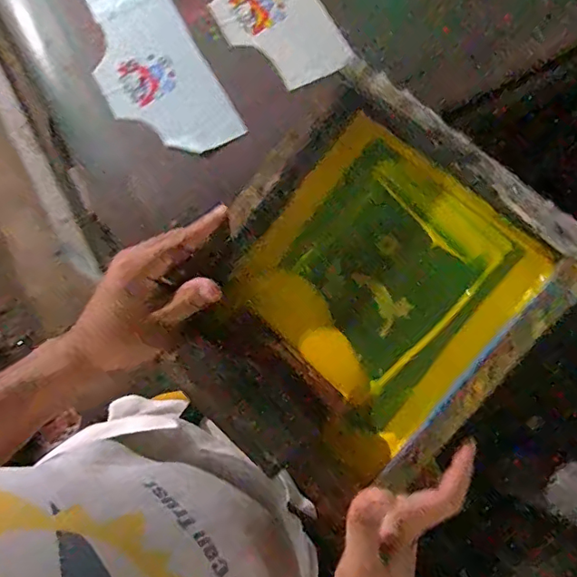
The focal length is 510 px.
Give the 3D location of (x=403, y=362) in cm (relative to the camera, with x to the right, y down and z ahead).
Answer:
(9.5, 6.1, 42.0)

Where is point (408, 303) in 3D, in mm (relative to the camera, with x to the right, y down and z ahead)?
(101, 13, 425)

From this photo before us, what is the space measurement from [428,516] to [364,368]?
12.2cm

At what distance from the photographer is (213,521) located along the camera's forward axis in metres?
0.349

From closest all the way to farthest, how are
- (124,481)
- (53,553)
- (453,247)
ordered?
(53,553), (124,481), (453,247)

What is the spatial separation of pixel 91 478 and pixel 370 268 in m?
0.261

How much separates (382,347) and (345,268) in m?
0.074

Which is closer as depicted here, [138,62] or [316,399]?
[316,399]

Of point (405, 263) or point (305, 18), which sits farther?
point (305, 18)

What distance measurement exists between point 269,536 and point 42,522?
19.6 centimetres

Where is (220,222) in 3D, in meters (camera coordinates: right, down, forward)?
(-0.055, -0.054, 0.426)

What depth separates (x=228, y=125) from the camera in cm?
74.1

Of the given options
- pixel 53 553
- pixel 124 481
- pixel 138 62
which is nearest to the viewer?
pixel 53 553

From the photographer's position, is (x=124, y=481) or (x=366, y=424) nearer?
(x=124, y=481)

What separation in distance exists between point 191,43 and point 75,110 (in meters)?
0.218

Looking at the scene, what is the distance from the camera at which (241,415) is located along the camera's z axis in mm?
427

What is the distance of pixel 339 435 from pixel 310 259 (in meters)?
0.149

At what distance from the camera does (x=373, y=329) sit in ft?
1.409

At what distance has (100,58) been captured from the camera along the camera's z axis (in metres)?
0.793

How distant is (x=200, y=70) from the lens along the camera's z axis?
2.530ft

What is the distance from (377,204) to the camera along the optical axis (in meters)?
0.431

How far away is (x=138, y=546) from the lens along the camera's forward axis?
0.924 feet

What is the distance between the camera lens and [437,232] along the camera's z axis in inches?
16.50
